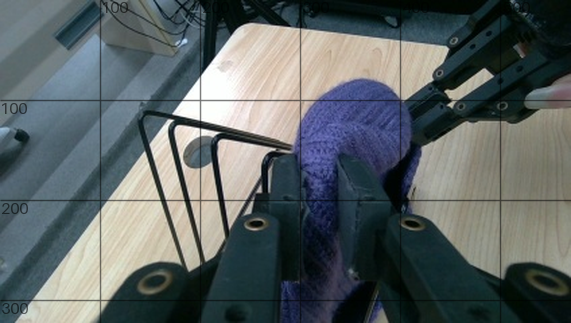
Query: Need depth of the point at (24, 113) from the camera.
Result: Approx. 59.4 in.
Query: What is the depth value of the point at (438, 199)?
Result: Approx. 11.2 in.
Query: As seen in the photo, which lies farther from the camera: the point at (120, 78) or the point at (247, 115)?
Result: The point at (120, 78).
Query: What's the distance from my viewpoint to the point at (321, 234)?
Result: Approx. 3.6 in.
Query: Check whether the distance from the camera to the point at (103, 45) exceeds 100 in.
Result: No.
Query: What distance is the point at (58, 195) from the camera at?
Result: Approx. 46.6 in.
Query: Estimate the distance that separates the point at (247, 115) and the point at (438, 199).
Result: Approx. 9.8 in.
